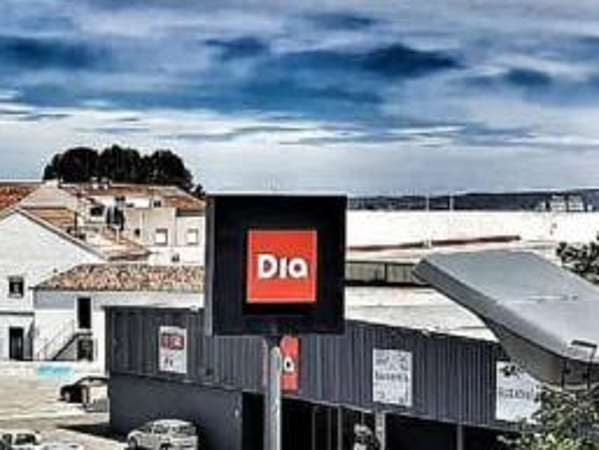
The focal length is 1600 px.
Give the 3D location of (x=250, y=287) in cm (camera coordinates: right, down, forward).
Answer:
(-91, 115, 2920)

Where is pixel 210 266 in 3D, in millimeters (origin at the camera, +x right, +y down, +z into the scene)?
(-1616, 762, 28889)

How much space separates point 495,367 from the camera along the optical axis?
45262 mm

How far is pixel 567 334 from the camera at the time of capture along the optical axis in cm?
562

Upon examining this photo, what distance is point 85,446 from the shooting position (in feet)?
192

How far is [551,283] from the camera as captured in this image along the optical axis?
602 cm

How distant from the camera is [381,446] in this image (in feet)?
168

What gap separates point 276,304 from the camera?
2941 centimetres

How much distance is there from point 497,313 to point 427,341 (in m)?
41.8

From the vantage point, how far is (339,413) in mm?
53719

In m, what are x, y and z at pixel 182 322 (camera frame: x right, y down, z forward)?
(-4.29, 3.59, 58.38)

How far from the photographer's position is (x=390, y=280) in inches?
2994

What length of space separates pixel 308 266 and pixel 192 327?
28524 millimetres

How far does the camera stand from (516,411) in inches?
1764
